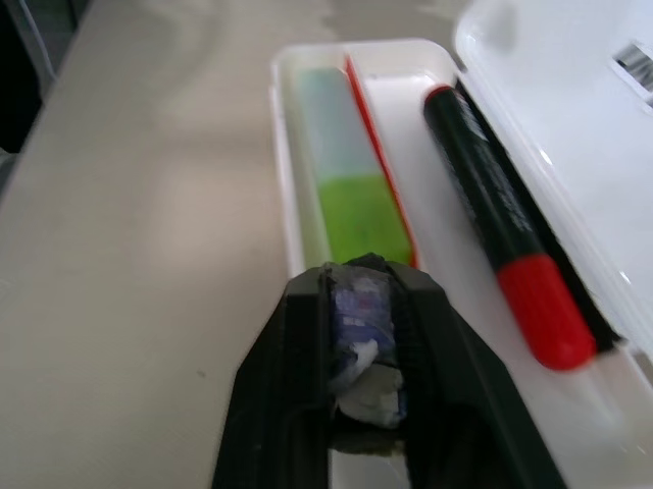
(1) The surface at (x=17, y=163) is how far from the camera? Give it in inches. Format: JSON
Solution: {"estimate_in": 7.5}
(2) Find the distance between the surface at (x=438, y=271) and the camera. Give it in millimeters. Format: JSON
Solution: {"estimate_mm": 155}
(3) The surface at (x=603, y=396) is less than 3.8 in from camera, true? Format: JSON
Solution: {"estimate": false}
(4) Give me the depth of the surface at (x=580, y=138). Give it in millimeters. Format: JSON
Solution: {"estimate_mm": 159}
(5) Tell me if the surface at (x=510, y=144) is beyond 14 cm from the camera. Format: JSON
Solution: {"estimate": true}
